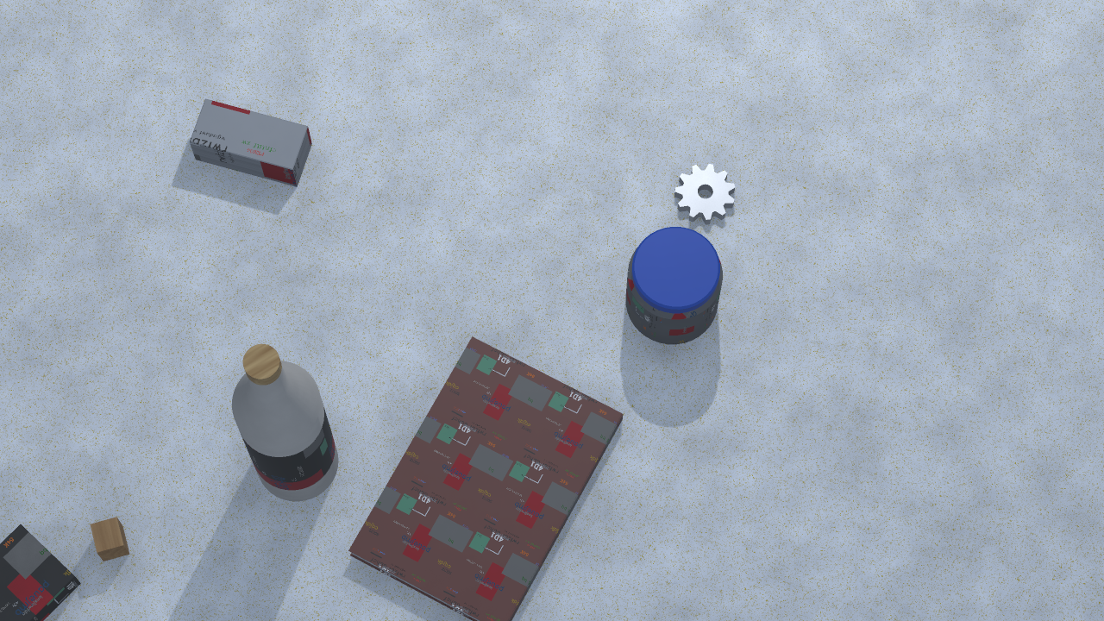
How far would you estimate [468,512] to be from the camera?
7.493ft

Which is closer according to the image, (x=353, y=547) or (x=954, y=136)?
(x=353, y=547)

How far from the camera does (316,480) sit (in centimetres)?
226.6

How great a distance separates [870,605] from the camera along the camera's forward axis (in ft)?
7.462

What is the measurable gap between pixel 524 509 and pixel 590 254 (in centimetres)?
26.2

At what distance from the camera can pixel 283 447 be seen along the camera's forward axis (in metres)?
2.138

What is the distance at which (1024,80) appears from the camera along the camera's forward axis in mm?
2444

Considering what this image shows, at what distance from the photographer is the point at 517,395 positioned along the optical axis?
2320 millimetres

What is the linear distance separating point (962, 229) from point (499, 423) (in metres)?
0.483

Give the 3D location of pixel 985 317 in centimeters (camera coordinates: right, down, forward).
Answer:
(40.8, 0.7, 236.5)

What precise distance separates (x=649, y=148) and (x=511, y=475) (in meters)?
0.357

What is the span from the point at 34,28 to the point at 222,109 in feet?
0.741

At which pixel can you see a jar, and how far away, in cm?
(674, 285), 227.1 cm

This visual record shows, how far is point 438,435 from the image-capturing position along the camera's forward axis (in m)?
2.308

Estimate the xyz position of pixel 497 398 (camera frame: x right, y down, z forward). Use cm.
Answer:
(-5.1, 8.1, 232.0)

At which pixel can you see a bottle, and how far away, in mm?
[284, 426], 2115 mm

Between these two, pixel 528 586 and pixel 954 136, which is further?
pixel 954 136

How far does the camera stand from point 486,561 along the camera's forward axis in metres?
2.269
